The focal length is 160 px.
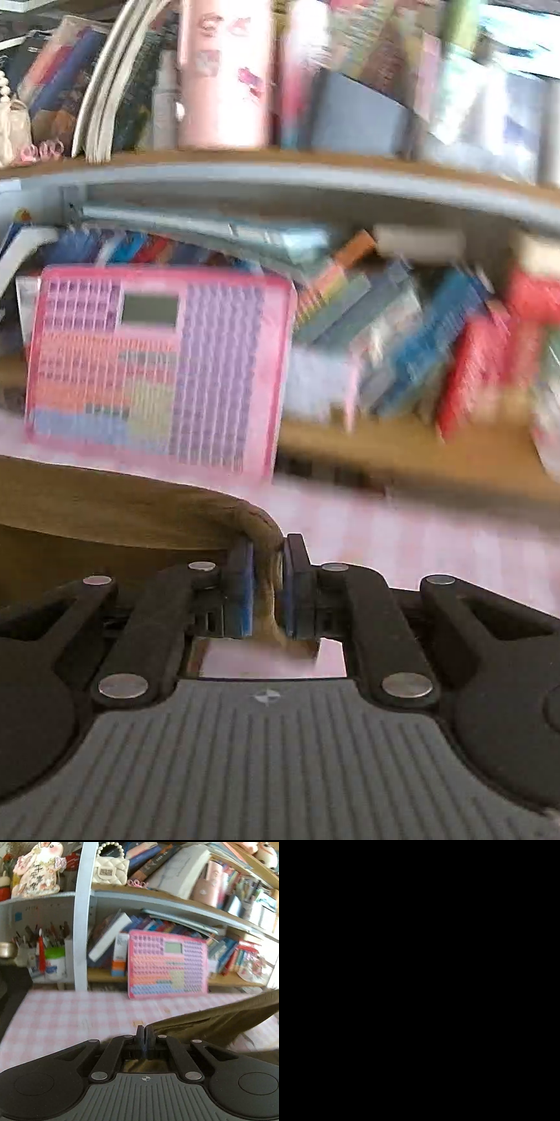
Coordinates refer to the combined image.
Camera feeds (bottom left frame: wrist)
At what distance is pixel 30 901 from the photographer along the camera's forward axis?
53.8cm

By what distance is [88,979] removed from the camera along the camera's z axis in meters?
0.500

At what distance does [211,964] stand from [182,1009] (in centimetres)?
26.4

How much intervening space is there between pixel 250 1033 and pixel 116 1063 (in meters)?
0.507

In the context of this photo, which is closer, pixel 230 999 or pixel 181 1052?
pixel 181 1052

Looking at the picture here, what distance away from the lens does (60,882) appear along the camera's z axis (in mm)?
356

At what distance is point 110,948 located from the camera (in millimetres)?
504

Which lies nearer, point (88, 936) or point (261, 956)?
point (88, 936)

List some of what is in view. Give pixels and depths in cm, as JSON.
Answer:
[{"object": "checked table", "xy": [71, 1013], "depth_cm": 38.9}]

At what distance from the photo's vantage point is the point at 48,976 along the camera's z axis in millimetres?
499

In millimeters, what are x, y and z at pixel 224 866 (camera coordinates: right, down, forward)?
(299, -425, 409)

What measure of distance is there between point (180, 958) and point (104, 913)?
14.87 inches

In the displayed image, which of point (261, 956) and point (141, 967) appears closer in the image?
point (141, 967)

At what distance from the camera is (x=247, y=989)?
2.247 feet

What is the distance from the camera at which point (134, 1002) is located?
1.566ft

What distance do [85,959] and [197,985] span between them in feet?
1.297

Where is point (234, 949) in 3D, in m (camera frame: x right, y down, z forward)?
(0.427, -0.151, 0.629)

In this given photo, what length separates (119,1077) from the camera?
2.21 inches
